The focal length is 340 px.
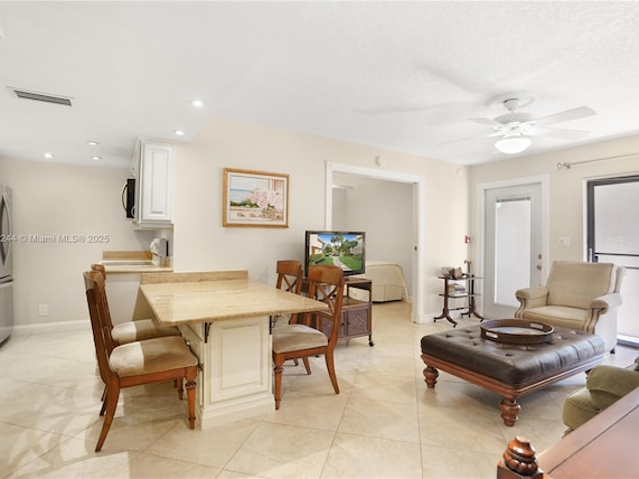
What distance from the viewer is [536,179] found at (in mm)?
4738

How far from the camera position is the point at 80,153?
390cm

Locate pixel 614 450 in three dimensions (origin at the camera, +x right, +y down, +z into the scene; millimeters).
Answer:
(706, 504, 808)

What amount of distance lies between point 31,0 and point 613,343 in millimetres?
4965

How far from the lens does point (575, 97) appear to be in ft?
9.66

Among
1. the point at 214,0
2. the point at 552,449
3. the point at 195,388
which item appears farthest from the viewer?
the point at 195,388

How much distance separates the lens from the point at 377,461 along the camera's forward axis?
1.82m

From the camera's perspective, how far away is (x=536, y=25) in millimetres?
1950

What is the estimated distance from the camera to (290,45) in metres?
2.16

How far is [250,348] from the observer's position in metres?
2.26

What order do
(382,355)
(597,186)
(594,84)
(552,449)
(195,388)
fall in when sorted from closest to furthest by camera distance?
(552,449) → (195,388) → (594,84) → (382,355) → (597,186)

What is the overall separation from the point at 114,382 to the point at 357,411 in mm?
1528

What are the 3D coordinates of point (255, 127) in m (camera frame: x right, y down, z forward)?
(-0.68, -1.20, 3.67)

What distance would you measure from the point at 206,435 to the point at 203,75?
212cm

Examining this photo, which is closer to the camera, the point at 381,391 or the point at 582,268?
the point at 381,391

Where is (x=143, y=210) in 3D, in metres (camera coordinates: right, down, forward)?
(-1.55, -0.25, 3.05)

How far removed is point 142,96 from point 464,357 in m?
2.82

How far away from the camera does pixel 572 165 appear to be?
4.40m

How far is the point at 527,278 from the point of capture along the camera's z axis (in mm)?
4902

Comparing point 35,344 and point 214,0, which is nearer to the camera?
point 214,0

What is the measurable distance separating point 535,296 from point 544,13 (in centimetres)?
296

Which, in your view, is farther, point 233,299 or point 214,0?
point 233,299

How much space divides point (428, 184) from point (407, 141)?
1.04 meters
